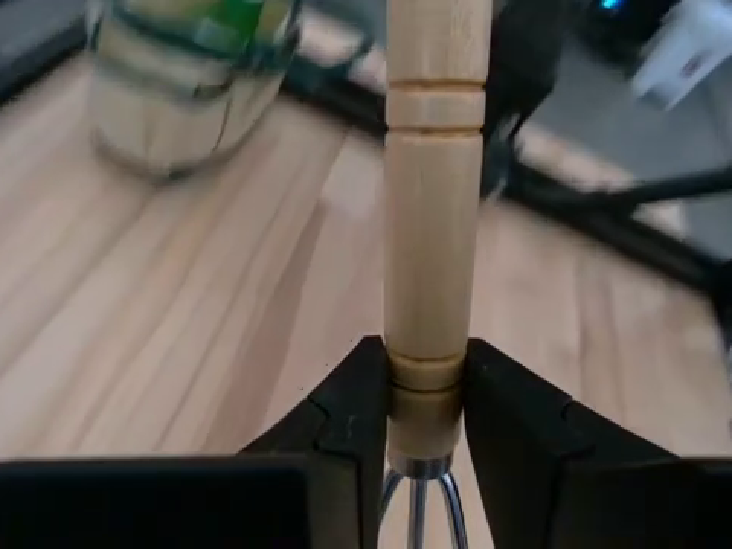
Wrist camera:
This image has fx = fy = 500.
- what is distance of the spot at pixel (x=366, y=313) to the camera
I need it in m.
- 0.395m
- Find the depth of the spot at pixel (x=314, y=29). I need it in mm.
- 619mm
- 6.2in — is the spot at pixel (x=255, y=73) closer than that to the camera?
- Nope
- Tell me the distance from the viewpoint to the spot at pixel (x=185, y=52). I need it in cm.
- 29.9cm
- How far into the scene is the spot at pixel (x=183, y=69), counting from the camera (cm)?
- 30.7cm
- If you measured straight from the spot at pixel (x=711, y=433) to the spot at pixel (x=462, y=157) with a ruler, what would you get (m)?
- 0.510m
